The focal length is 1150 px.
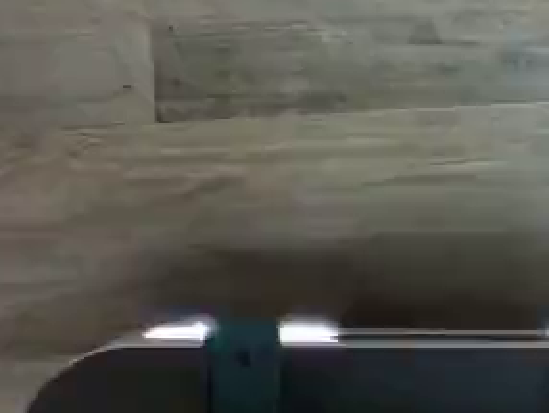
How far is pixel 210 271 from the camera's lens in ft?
3.29

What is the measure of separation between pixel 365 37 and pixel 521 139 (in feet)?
0.52

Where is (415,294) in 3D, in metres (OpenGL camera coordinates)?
(0.120, -0.076, -0.983)

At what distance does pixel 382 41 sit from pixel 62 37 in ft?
0.91

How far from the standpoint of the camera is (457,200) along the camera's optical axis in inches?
38.48

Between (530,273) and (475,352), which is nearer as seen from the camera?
(475,352)

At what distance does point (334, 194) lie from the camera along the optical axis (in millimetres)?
989

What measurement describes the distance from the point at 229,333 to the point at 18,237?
41.8 centimetres

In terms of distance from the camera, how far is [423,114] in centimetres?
98.0

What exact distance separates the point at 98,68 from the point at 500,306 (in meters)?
0.40

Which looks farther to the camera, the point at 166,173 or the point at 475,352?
the point at 166,173

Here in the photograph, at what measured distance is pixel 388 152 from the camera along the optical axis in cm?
98.3

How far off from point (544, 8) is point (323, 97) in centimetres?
20.3

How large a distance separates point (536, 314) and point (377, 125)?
210 millimetres

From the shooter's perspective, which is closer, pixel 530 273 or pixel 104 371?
pixel 104 371

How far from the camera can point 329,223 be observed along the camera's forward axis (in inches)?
38.98

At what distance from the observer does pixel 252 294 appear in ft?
3.28

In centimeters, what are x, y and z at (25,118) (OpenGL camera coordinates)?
(-21.3, 7.6, -101.9)

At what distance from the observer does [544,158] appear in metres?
0.97

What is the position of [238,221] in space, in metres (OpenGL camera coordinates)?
(-0.030, -0.013, -0.999)

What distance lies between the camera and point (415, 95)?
3.216ft
